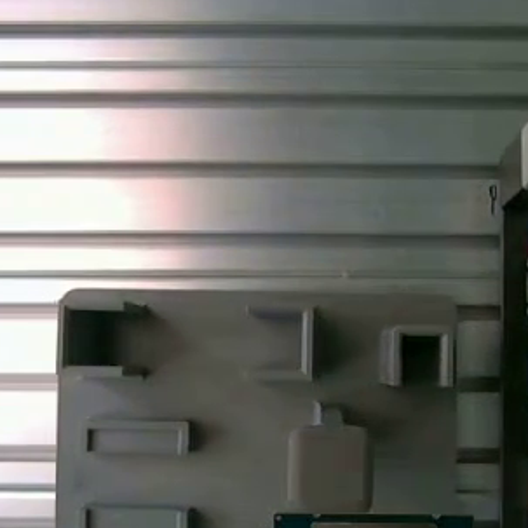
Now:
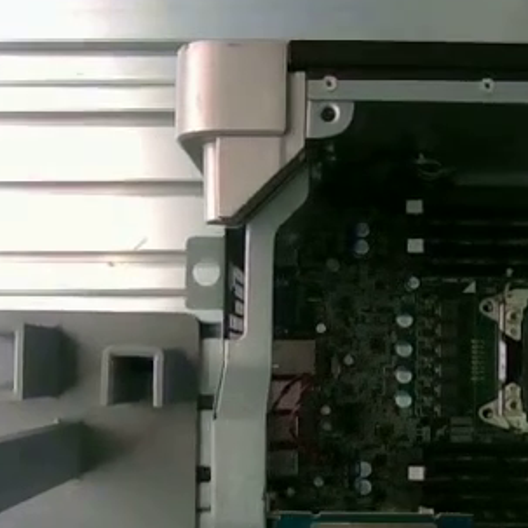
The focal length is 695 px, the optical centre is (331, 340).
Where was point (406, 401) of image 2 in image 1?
out of view
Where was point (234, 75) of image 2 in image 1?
out of view
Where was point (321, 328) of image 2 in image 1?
out of view
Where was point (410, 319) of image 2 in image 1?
out of view
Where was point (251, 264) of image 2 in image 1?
out of view
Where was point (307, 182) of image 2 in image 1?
out of view
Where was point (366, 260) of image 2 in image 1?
out of view
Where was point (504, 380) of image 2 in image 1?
out of view
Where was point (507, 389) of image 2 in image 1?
out of view
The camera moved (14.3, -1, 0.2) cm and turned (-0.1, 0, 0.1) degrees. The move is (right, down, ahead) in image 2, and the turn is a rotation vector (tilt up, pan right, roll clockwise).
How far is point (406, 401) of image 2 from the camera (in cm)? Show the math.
Match in image 1: out of view, so can't triangulate
Depth by eye ≈ 35.5 cm
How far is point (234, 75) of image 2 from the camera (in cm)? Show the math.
Match in image 1: out of view, so can't triangulate
Depth by eye ≈ 21.6 cm
